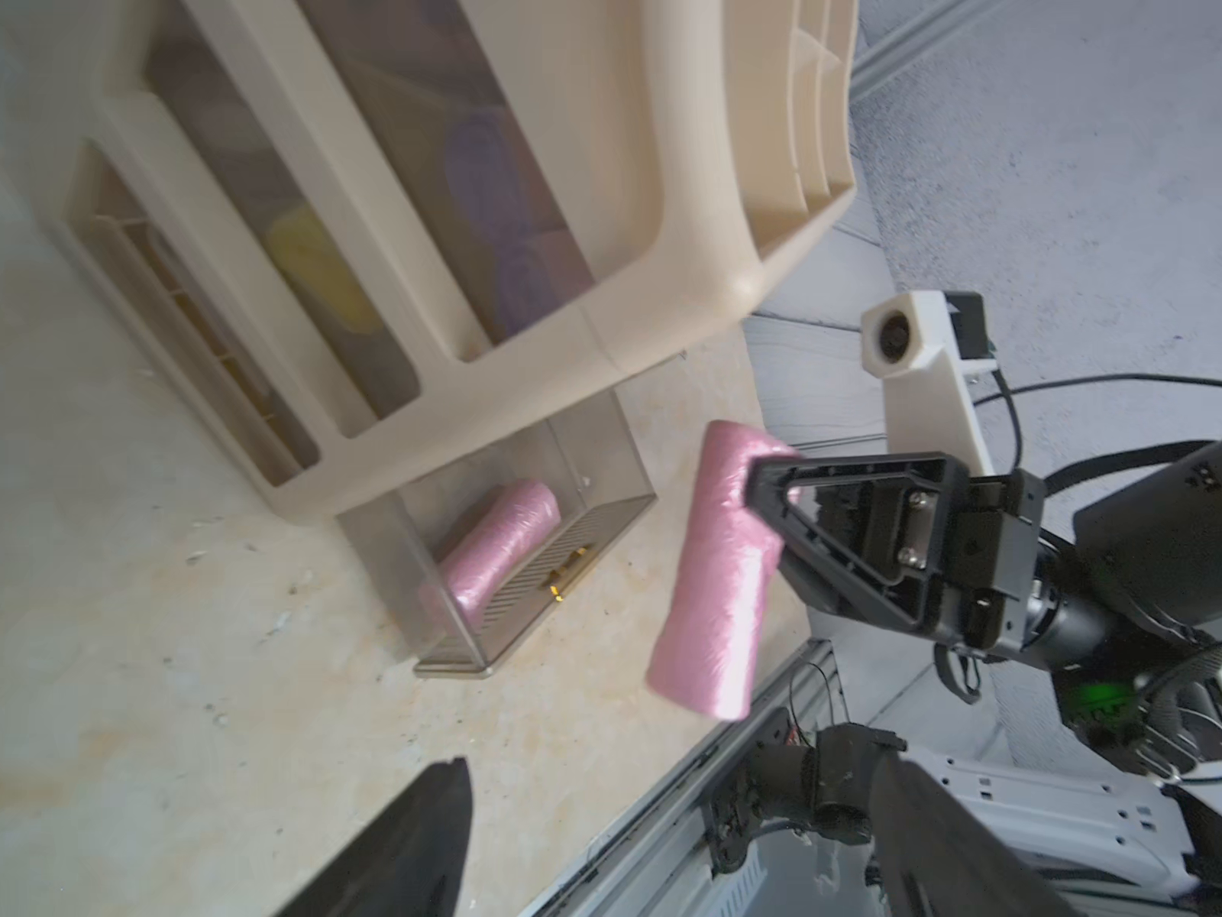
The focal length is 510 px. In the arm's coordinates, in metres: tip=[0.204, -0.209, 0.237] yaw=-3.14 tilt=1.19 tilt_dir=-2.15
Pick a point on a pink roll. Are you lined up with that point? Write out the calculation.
Pink roll: at (728, 625)
Going straight down, the gripper lands at: (227, 753)
Error right in the image ≈ 0.075 m
Error up in the image ≈ 0.039 m
Image right, in the arm's axes = (cos(yaw), sin(yaw)) = (cos(-3.14), sin(-3.14)) = (-1.000, -0.002)
Image up, in the arm's axes = (-sin(yaw), cos(yaw)) = (0.002, -1.000)
Move = error right * image right + error up * image up = 0.075 * (-1.000, -0.002) + 0.039 * (0.002, -1.000) = (-0.075, -0.039) m
Goal = tip + move = (0.204, -0.209) + (-0.075, -0.039) = (0.129, -0.248) m
Length of the move = sqrt((-0.075)^2 + (-0.039)^2) = 0.085 m
Lined up (within 0.02 m)? 0.085 >= 0.02, so no
